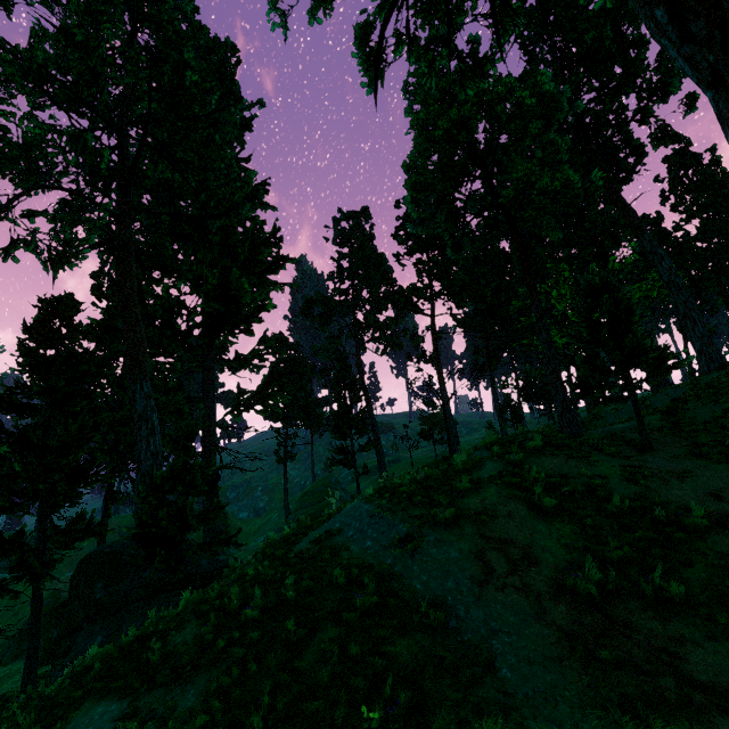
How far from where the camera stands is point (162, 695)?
576cm

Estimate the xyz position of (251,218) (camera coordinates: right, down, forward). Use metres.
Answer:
(-12.43, -16.05, 39.97)

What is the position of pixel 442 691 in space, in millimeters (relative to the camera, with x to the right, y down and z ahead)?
(937, 3934, 4379)

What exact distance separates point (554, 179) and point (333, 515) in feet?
51.8

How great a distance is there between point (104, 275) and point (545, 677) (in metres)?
37.1

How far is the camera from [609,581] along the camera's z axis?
5.42 meters

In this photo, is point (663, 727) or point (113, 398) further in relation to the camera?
point (113, 398)

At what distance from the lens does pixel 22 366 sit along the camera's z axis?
2391 centimetres

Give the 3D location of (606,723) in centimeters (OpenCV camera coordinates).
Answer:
(250, 370, 376)

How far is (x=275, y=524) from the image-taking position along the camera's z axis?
5706 centimetres

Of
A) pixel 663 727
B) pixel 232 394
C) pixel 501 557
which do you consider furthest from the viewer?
pixel 232 394

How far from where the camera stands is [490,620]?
526cm

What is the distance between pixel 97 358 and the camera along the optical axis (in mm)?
26172

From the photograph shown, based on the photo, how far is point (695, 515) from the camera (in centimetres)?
708

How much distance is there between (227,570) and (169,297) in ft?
89.9

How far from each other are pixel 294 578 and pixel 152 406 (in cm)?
1899

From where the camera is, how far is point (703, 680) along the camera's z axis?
162 inches

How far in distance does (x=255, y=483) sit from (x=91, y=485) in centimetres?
5673

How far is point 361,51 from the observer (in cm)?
948

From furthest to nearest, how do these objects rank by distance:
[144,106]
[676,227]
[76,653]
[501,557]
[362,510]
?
[676,227] > [144,106] > [76,653] > [362,510] > [501,557]

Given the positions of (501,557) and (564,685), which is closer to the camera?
(564,685)

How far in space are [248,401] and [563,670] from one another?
130ft

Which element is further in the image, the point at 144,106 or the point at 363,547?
the point at 144,106
